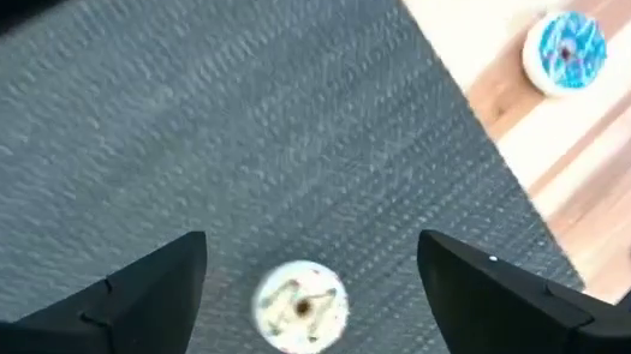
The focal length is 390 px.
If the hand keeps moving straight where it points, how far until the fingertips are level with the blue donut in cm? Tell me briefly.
Estimated 14.6 centimetres.
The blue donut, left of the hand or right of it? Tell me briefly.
Looks like right.
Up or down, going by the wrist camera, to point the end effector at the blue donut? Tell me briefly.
Up, as the camera sees it.
